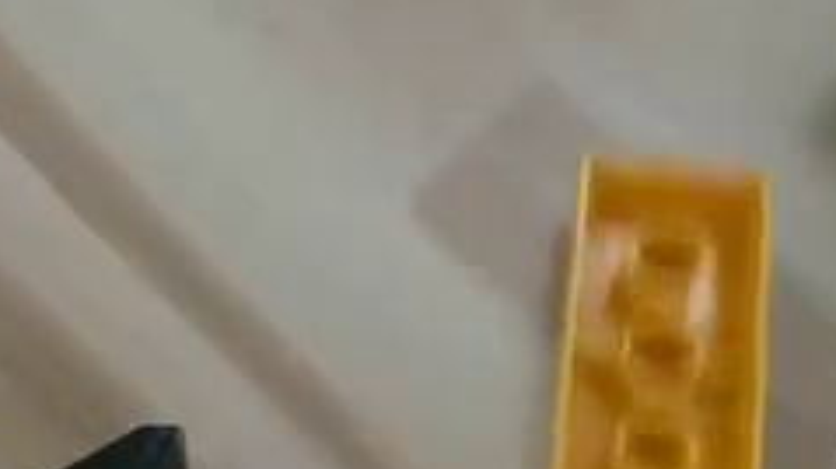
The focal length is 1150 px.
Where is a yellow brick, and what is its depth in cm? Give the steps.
Pixel: (659, 362)
Opposite edges: (557, 351), (766, 372)
Span in pixels = sqrt((766 - 557)^2 + (372 - 351)^2) = 210 px
Physical span ≈ 3.3 cm
Depth = focal length * physical span / span in pixels = 1150 * 3.3 / 210 = 18.1 cm
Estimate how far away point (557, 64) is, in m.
0.22
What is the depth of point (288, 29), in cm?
22.7
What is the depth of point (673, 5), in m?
0.23
